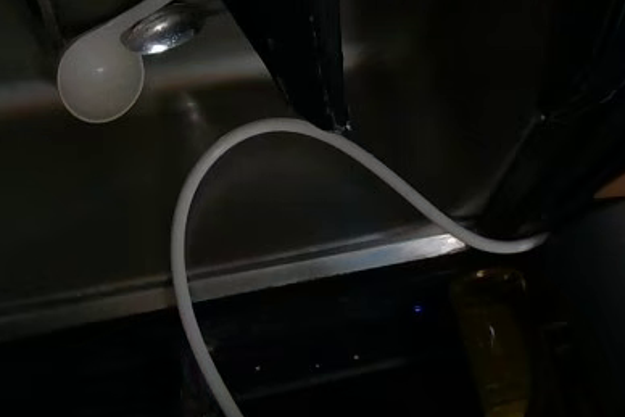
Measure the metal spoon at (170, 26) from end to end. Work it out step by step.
Physical size ≈ 7.4 cm
Endpoints: (128, 48), (208, 8)
Size in pixels = sqrt((208 - 128)^2 + (48 - 8)^2) = 89 px
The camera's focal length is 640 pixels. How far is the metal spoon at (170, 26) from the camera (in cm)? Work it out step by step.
Distance from the camera = focal length * physical size / size in pixels = 640 * 7.4 / 89 = 53.2 cm
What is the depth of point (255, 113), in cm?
55.8
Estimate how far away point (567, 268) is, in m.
0.50
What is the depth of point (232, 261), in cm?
51.5
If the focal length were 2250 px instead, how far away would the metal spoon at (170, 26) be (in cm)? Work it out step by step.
Distance from the camera = focal length * physical size / size in pixels = 2250 * 7.4 / 89 = 187.1 cm
